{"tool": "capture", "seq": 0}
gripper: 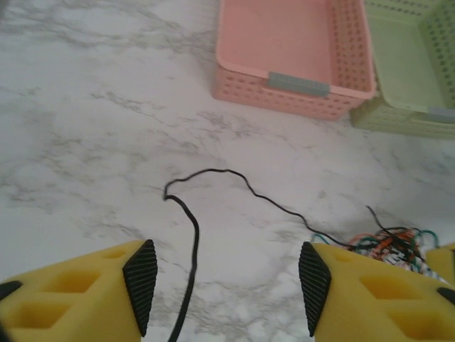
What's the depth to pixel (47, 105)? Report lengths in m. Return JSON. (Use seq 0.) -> {"value_m": 0.345}
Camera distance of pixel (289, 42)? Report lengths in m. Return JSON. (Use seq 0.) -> {"value_m": 0.466}
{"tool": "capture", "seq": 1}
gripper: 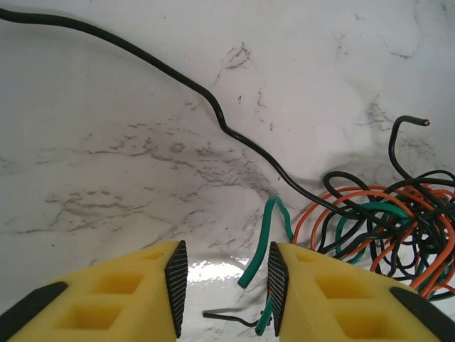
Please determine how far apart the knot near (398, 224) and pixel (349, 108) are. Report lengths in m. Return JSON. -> {"value_m": 0.063}
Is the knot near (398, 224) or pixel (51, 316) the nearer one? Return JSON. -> {"value": "pixel (51, 316)"}
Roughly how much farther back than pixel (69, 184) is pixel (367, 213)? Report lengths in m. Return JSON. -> {"value_m": 0.040}
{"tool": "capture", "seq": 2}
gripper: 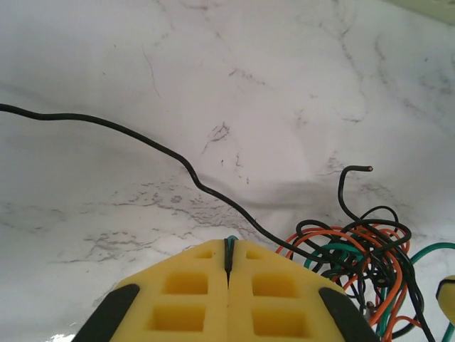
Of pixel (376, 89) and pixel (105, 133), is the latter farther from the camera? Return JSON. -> {"value": false}
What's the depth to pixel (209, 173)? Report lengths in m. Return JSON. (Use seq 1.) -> {"value_m": 0.113}
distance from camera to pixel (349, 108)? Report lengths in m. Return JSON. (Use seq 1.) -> {"value_m": 0.143}
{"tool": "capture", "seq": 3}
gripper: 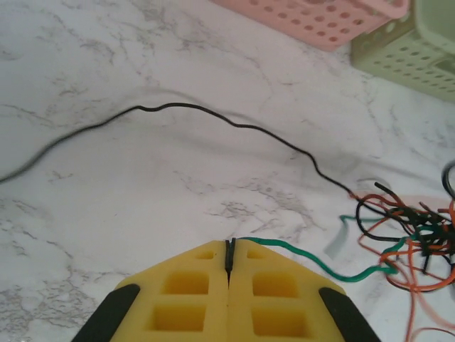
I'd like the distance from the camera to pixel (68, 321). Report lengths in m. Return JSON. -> {"value_m": 0.184}
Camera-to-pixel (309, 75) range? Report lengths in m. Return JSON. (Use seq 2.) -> {"value_m": 0.185}
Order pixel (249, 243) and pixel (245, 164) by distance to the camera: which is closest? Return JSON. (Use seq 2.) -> {"value": "pixel (249, 243)"}
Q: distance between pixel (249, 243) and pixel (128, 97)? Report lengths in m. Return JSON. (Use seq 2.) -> {"value_m": 0.096}
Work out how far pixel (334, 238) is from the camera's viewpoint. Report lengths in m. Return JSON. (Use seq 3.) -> {"value_m": 0.271}
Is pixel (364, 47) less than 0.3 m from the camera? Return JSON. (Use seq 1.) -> {"value": true}
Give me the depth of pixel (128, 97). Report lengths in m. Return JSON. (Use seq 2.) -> {"value_m": 0.138}
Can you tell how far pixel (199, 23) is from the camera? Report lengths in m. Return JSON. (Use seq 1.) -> {"value_m": 0.104}
